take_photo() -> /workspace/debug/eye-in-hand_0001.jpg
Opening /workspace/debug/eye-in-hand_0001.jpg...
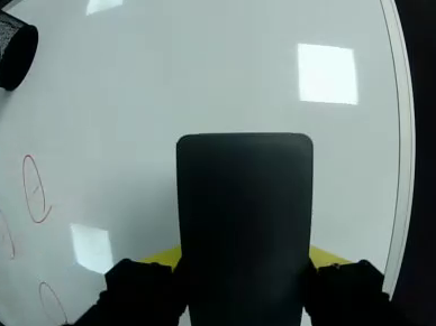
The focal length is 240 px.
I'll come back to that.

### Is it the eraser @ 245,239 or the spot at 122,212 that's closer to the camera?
the eraser @ 245,239

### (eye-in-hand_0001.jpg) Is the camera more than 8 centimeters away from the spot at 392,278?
yes

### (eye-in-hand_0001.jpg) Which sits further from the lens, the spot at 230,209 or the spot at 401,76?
the spot at 401,76

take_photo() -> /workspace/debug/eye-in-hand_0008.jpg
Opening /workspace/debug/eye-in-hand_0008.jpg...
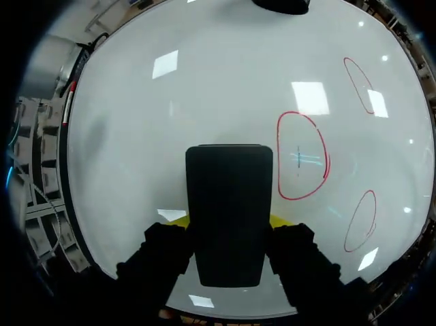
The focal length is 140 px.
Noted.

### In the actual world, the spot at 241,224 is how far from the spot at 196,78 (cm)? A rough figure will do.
12 centimeters

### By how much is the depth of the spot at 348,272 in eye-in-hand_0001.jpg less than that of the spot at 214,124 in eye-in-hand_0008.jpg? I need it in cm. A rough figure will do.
4 centimeters

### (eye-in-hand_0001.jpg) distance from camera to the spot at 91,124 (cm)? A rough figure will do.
18 centimeters

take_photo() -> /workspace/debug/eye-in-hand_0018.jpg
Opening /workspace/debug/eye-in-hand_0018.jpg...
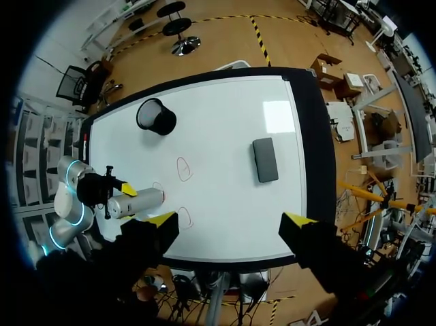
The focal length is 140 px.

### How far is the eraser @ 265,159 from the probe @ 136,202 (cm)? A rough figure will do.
33 centimeters

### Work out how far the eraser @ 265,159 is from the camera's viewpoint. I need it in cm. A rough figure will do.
35 centimeters

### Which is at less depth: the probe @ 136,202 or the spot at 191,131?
the probe @ 136,202

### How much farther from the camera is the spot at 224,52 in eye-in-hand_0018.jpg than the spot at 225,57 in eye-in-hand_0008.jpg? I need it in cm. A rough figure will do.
112 centimeters

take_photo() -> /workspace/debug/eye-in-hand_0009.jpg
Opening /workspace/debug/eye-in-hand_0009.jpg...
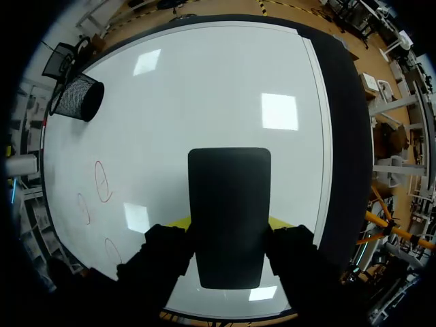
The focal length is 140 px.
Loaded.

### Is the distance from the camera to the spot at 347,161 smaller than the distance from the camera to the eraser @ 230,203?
no

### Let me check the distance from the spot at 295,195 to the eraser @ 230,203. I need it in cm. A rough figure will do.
11 centimeters

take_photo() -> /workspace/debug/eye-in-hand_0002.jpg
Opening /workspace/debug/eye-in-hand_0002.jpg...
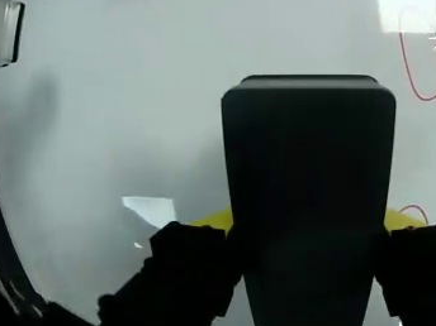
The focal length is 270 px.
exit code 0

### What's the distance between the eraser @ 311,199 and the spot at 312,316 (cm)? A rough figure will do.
6 centimeters

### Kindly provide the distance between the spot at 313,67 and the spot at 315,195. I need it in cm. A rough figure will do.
11 centimeters

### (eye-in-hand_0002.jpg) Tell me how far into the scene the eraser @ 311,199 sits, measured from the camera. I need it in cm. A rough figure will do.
8 centimeters

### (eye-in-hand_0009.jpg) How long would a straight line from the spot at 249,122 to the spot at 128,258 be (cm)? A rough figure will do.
31 centimeters

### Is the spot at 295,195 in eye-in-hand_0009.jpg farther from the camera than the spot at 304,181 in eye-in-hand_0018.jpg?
no

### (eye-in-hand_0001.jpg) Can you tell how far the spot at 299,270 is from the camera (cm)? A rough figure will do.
8 centimeters

